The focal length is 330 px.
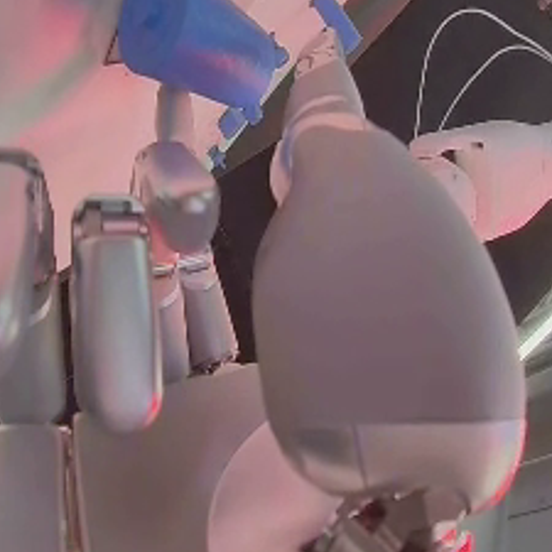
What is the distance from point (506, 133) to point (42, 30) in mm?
404

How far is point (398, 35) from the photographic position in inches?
23.99

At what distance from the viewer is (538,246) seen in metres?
0.87

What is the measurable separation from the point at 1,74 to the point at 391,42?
73.8 cm

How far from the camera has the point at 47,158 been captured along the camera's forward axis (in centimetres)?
14.2

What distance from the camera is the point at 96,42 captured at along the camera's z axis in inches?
3.90

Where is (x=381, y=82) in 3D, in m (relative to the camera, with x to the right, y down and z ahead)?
(0.247, -0.339, 0.670)

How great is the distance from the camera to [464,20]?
0.54 meters

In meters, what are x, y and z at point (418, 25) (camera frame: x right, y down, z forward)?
(0.319, -0.408, 0.582)

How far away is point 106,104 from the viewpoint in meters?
0.14

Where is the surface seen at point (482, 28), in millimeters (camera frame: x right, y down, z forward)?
(447, -381, 530)

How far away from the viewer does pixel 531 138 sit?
11.67 inches

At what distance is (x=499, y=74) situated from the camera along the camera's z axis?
0.57 m

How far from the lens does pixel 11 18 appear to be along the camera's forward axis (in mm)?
65
